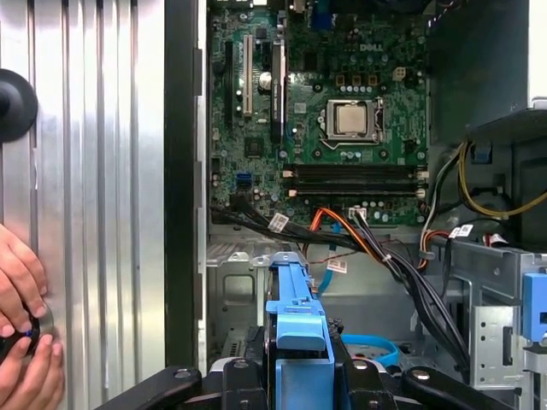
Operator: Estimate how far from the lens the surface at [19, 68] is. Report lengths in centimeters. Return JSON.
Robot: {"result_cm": 39.1}
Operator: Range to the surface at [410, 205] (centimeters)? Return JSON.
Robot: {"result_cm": 38.4}
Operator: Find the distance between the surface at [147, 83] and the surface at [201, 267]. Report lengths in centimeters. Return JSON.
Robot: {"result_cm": 26.7}
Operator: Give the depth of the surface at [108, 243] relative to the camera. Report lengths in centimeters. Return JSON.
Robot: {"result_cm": 39.7}
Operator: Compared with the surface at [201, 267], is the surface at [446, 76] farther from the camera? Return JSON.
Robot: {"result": true}
